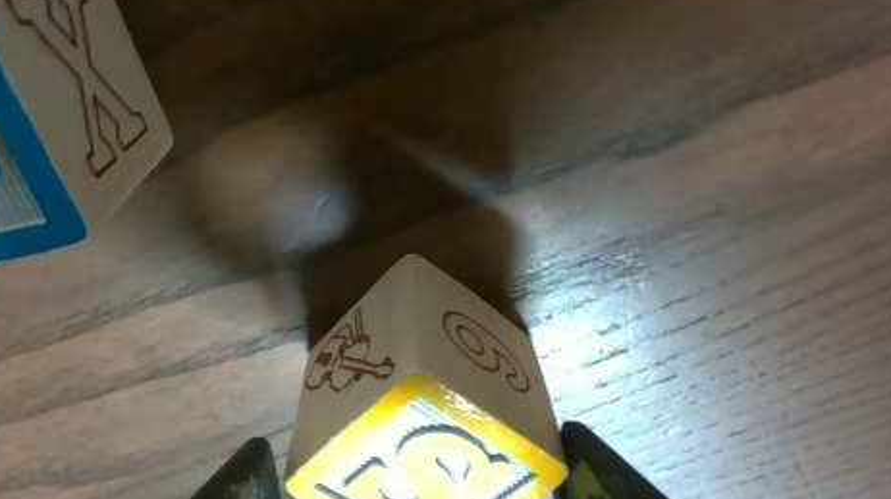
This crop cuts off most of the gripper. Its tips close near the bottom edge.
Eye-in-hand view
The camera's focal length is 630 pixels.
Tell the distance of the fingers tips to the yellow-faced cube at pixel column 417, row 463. 10 millimeters
